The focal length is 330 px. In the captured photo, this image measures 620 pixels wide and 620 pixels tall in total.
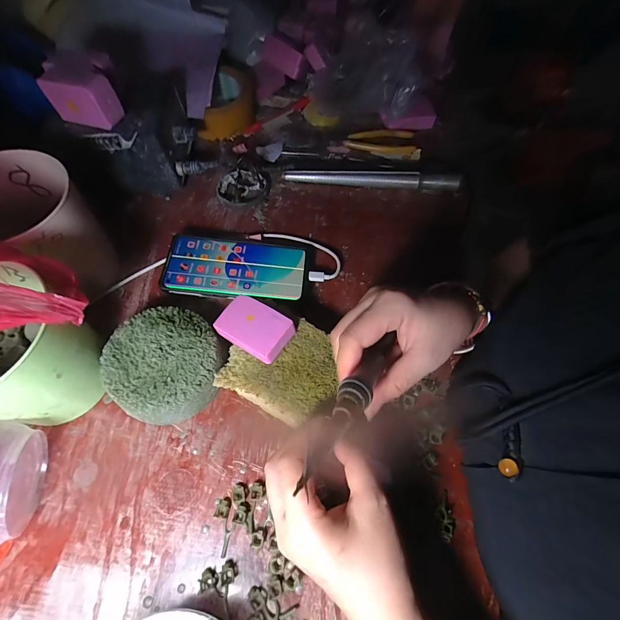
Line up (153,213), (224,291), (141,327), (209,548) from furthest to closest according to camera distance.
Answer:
(153,213), (224,291), (141,327), (209,548)

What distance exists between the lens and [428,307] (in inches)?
9.44

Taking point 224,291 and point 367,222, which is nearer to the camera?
point 224,291

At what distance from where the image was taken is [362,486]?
8.68 inches

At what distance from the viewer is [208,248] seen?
0.377 meters

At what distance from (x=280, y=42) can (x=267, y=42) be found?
21 millimetres

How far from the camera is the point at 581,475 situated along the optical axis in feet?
0.569

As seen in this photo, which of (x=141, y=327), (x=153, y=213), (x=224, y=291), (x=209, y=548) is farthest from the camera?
(x=153, y=213)

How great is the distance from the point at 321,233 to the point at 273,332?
186 mm

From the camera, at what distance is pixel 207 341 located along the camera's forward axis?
1.004 feet

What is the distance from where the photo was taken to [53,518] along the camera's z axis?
27.2 cm

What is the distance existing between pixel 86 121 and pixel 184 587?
1.531 feet

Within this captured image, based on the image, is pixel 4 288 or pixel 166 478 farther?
pixel 166 478

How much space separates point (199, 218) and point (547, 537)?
0.439m

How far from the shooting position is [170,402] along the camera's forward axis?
0.920ft

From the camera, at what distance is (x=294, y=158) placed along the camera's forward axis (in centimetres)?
47.7

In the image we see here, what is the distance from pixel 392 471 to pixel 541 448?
13.0 centimetres

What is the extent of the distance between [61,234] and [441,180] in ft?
1.484

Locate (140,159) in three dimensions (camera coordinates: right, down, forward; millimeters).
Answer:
(-200, -178, 384)

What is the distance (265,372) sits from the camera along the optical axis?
293mm

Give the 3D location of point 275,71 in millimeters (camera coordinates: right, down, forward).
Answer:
(-56, -384, 524)

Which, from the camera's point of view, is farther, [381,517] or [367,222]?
[367,222]

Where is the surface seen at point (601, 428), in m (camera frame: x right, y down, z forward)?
(0.156, 0.064, 0.174)
